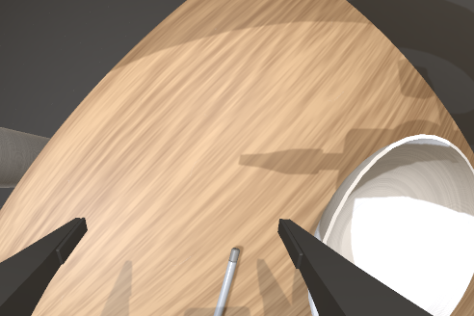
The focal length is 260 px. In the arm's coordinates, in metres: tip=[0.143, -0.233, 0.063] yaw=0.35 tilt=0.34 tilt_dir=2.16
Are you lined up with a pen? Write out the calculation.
Pen: at (223, 296)
Going straight down, the gripper lands at: (200, 200)
Offset right in the picture ≈ 0.022 m
Offset up in the picture ≈ -0.094 m
Picture right, in the arm's axes = (cos(yaw), sin(yaw)) = (cos(0.35), sin(0.35)) = (0.939, 0.343)
Picture up, in the arm's axes = (-sin(yaw), cos(yaw)) = (-0.343, 0.939)
Move = offset right × picture right + offset up × picture up = 0.022 × (0.939, 0.343) + (-0.094) × (-0.343, 0.939) = (0.053, -0.081) m
New position = tip + move = (0.143, -0.233) + (0.053, -0.081) = (0.196, -0.314) m
Length of the move = √(0.053² + (-0.081)²) = 0.097 m
Lined up (within 0.02 m)? 0.097 ≥ 0.02, so no
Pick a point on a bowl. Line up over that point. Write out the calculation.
Bowl: at (409, 223)
Going straight down, the gripper lands at: (200, 200)
Offset right in the picture ≈ 0.230 m
Offset up in the picture ≈ -0.037 m
Picture right, in the arm's axes = (cos(yaw), sin(yaw)) = (cos(0.35), sin(0.35)) = (0.939, 0.343)
Picture up, in the arm's axes = (-sin(yaw), cos(yaw)) = (-0.343, 0.939)
Move = offset right × picture right + offset up × picture up = 0.230 × (0.939, 0.343) + (-0.037) × (-0.343, 0.939) = (0.229, 0.044) m
New position = tip + move = (0.143, -0.233) + (0.229, 0.044) = (0.372, -0.189) m
Length of the move = √(0.229² + 0.044²) = 0.233 m
Already lined up (within 0.02 m)? 0.233 ≥ 0.02, so no
